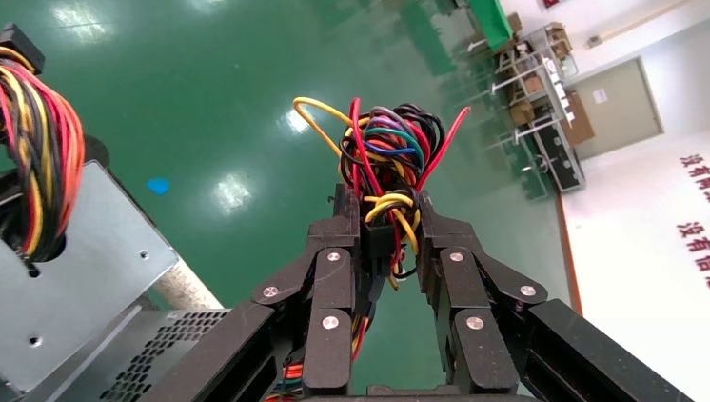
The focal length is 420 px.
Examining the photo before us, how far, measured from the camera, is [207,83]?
1.722 m

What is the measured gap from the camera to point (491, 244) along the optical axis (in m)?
4.330

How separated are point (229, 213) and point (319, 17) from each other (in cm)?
165.3

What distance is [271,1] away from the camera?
7.489 ft

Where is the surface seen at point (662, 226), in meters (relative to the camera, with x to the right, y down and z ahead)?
(4.585, 0.376, 6.096)

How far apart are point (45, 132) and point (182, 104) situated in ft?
5.044

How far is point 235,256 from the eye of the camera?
157.2 cm

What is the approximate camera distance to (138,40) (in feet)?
4.912

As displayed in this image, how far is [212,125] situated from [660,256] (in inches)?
258.13

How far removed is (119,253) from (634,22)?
7.722 m

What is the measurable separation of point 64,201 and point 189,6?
1.888m

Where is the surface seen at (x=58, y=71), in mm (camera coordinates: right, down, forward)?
(-886, -386, 1235)

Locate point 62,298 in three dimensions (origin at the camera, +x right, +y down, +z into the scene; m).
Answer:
(-0.118, 0.039, 0.166)

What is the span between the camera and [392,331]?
232.2cm

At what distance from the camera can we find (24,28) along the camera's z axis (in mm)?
1189

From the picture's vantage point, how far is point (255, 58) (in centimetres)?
202.2

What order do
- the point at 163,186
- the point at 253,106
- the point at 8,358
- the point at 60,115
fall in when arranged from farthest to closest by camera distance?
the point at 253,106 → the point at 163,186 → the point at 60,115 → the point at 8,358

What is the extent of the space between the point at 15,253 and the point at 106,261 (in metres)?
0.033

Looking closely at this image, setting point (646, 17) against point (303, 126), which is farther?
point (646, 17)

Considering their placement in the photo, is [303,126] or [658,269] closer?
[303,126]

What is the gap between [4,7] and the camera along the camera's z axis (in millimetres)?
1164

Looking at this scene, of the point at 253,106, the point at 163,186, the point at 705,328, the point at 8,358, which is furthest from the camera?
the point at 705,328

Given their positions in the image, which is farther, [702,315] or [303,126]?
[702,315]
